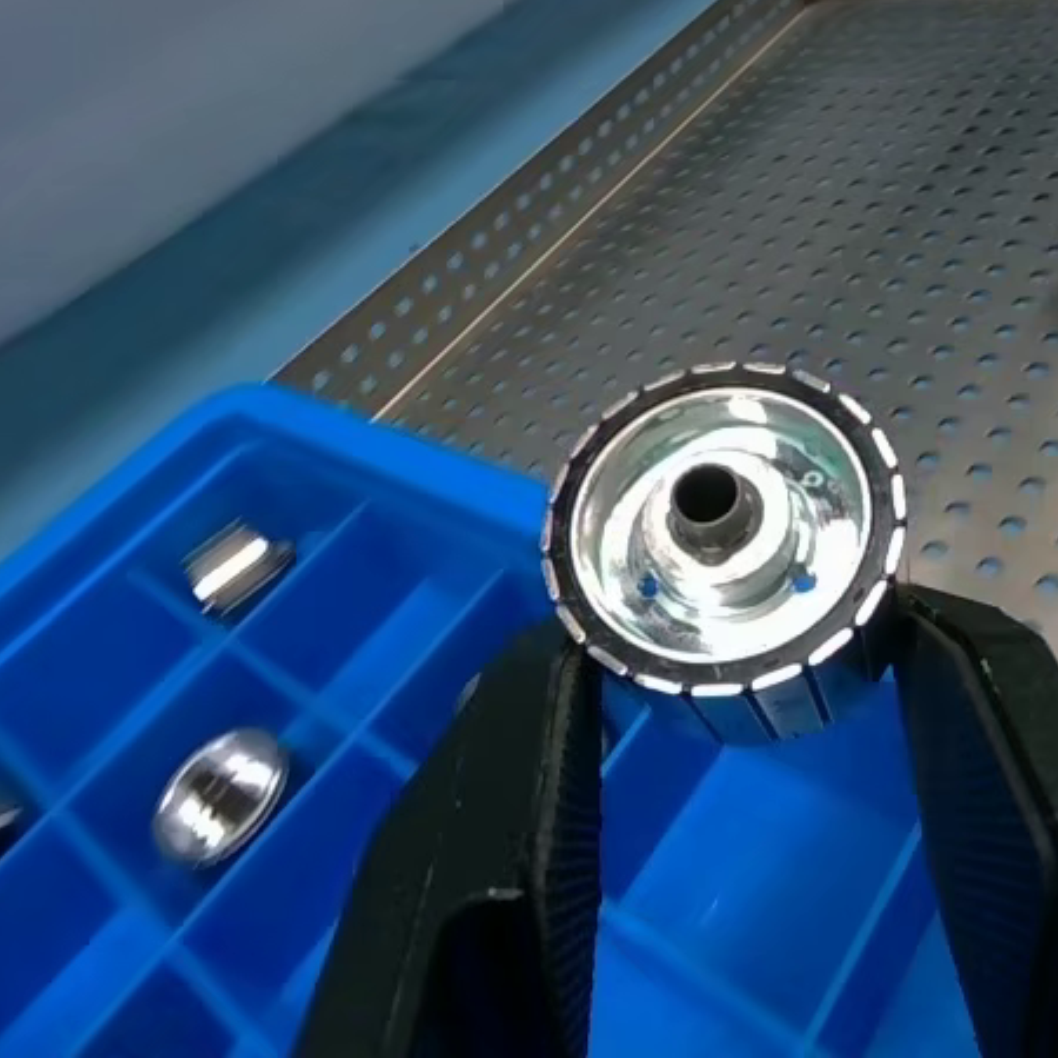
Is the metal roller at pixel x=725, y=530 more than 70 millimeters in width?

No

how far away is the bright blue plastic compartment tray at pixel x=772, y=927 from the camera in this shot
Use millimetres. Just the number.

192

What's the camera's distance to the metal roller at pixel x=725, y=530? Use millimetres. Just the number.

95

